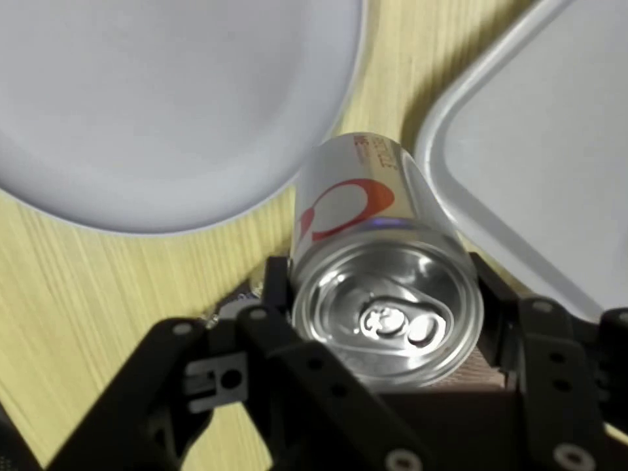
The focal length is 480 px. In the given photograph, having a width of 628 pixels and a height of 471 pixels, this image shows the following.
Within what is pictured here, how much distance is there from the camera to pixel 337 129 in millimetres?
293

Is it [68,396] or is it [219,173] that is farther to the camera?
[68,396]

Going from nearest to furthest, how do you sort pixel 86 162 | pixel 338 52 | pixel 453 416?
1. pixel 453 416
2. pixel 338 52
3. pixel 86 162

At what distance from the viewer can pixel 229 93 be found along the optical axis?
0.275m

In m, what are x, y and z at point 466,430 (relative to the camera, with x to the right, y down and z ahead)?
(0.026, 0.034, 0.086)

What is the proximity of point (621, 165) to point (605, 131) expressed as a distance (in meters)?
0.029

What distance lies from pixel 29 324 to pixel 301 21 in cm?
31.6

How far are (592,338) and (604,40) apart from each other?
0.213 metres

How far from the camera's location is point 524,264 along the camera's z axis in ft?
1.089

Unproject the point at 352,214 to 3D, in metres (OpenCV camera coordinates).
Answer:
(0.012, -0.007, 0.150)

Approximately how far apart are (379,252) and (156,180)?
0.682ft

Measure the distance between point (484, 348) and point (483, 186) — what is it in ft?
0.621

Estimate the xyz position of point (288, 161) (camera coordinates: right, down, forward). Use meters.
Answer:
(-0.016, -0.045, 0.292)

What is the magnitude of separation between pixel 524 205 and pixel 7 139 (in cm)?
33.2

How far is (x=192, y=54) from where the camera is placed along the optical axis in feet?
0.861

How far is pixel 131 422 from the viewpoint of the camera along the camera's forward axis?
83 millimetres

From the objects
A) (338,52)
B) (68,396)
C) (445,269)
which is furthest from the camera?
(68,396)

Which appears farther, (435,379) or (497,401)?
(435,379)

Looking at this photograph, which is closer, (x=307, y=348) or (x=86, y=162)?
(x=307, y=348)

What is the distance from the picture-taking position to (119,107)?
0.909 feet

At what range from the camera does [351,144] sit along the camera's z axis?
0.202 metres

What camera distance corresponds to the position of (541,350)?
0.098m

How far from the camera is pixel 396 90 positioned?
0.281m
